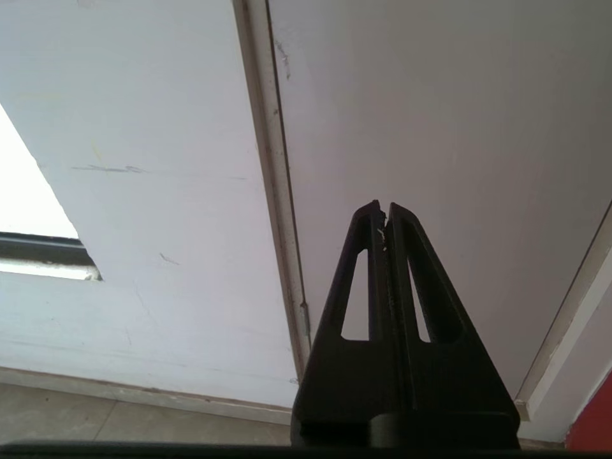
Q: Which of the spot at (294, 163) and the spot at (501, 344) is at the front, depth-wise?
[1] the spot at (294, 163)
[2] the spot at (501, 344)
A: [1] the spot at (294, 163)
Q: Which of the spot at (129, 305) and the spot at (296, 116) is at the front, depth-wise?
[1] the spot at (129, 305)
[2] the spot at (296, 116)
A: [2] the spot at (296, 116)
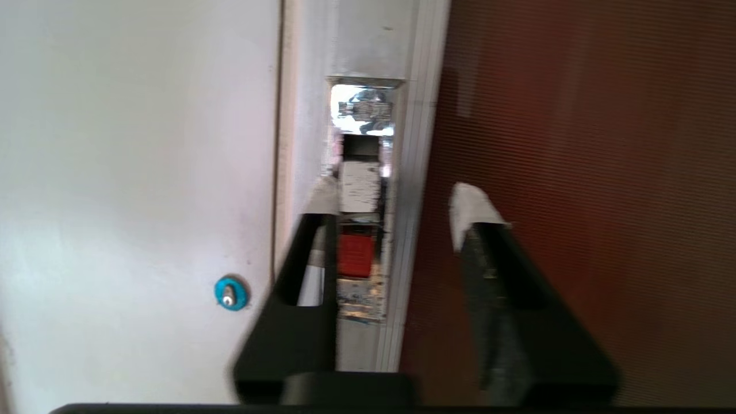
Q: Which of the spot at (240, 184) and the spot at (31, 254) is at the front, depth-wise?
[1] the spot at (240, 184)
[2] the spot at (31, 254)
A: [1] the spot at (240, 184)
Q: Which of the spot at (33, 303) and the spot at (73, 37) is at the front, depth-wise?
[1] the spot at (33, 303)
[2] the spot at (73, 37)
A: [2] the spot at (73, 37)
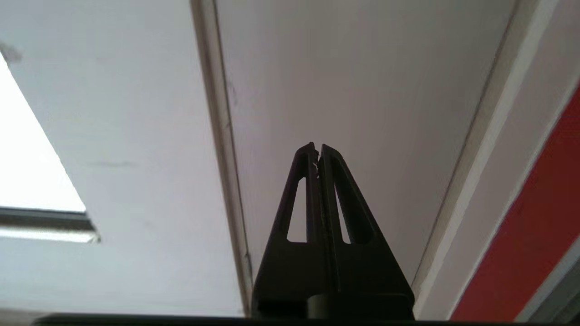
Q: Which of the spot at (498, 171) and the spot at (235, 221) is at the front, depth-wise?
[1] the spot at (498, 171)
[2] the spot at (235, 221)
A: [1] the spot at (498, 171)
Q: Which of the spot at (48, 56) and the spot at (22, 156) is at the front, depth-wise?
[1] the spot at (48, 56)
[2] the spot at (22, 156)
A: [1] the spot at (48, 56)
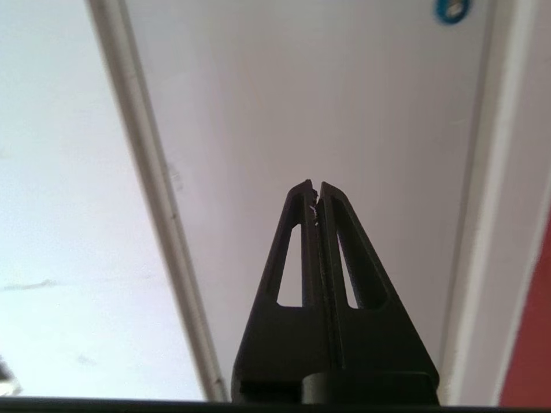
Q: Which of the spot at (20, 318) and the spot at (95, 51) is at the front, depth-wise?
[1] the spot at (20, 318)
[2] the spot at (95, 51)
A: [2] the spot at (95, 51)
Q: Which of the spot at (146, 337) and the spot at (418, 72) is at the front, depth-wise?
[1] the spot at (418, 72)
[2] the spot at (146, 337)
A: [1] the spot at (418, 72)
